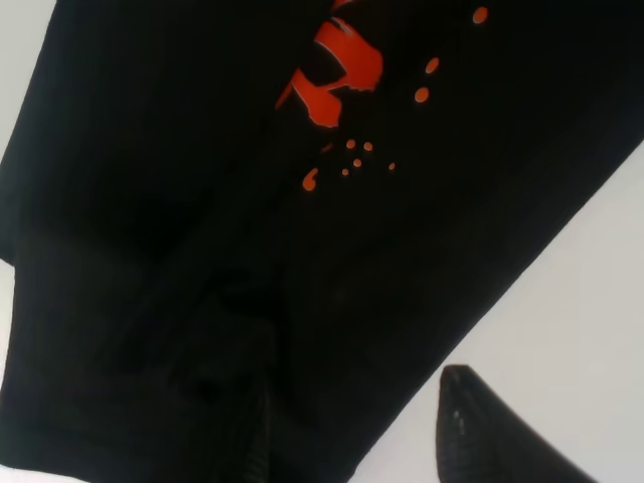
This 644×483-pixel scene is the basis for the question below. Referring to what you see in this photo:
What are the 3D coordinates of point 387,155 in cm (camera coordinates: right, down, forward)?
(2.2, -2.7, 20.0)

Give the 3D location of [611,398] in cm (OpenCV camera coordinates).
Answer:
(11.7, 6.5, 24.8)

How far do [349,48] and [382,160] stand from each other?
0.121ft

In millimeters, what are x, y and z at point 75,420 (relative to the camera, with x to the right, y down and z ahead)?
(-95, 70, 239)

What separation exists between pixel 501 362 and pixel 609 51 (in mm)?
120

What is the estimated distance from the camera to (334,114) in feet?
0.647

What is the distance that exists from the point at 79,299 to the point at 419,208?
0.123 m

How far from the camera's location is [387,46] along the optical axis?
0.189m

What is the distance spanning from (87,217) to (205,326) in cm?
5.6

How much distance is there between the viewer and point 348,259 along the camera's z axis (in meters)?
0.212

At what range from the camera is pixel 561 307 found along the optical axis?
0.236 m

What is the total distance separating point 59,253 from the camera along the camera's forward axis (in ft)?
0.693

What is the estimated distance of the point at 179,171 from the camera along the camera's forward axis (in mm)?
204

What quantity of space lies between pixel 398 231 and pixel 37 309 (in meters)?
0.132

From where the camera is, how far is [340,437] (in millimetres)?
240

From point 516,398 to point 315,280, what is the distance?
9.9 centimetres

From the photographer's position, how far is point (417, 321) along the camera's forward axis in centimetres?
22.1

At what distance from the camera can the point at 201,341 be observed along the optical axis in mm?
225
